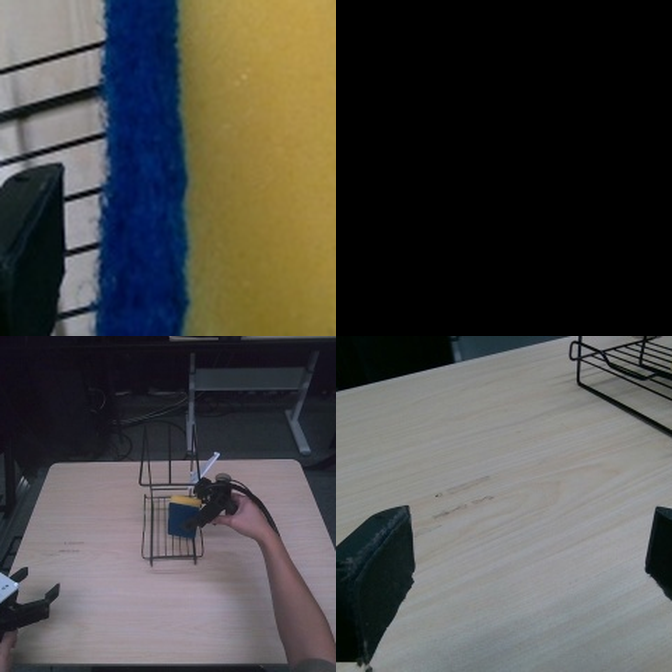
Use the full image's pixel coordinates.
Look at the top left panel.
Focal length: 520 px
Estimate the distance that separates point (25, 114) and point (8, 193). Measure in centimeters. roughly 13.4 centimeters
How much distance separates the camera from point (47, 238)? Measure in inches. It's about 3.4 inches away.
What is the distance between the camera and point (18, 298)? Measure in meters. It's 0.074 meters away.
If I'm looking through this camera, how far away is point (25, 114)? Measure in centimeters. I'd estimate 21.7 centimeters.
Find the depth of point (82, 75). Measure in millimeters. Estimated at 223 millimeters.
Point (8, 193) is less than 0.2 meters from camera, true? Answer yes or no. yes
